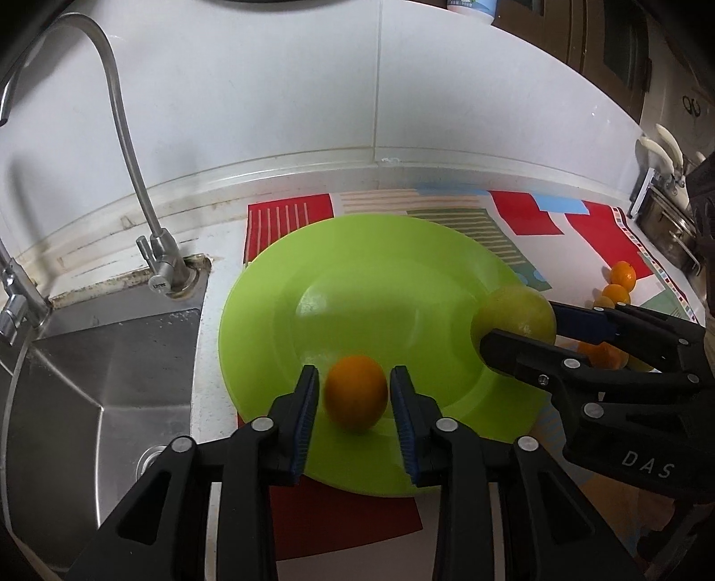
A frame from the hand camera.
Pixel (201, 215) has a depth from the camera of 26.3 cm.
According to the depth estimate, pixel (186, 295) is 22.3 cm from the camera.
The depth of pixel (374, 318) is 18.3 cm.
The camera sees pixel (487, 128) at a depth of 26.8 cm.
